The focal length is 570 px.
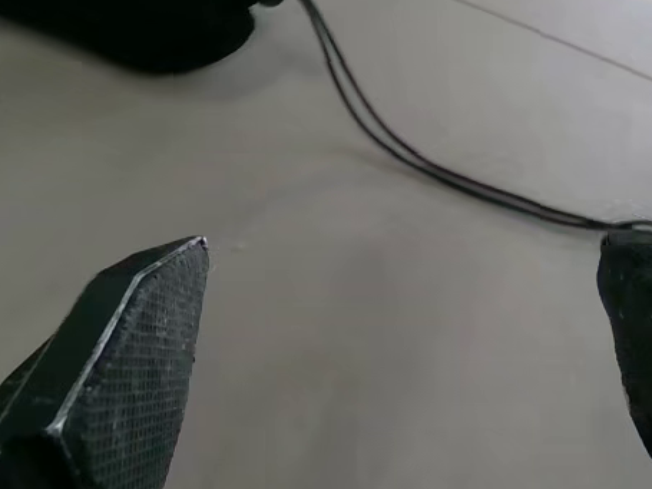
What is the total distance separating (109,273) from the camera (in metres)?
0.08

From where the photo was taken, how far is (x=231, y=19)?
24.1 cm

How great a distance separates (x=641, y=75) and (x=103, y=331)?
1.020 ft

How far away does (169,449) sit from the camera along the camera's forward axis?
0.08 m

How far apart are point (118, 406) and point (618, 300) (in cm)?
7.5

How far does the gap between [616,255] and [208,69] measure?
19.8 centimetres

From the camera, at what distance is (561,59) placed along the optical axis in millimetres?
287

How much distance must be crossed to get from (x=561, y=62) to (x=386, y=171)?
136 mm

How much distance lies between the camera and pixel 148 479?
0.07 meters

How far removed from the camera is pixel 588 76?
0.921ft

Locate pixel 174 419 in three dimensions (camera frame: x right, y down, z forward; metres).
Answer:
(-0.021, 0.025, 0.082)

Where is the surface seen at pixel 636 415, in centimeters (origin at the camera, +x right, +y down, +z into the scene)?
(4.7, 2.6, 8.4)

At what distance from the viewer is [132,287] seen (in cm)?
7.4

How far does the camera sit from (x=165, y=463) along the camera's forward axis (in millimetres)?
79

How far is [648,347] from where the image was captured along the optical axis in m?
0.08

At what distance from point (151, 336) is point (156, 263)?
11mm

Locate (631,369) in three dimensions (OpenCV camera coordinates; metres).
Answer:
(0.047, 0.019, 0.086)
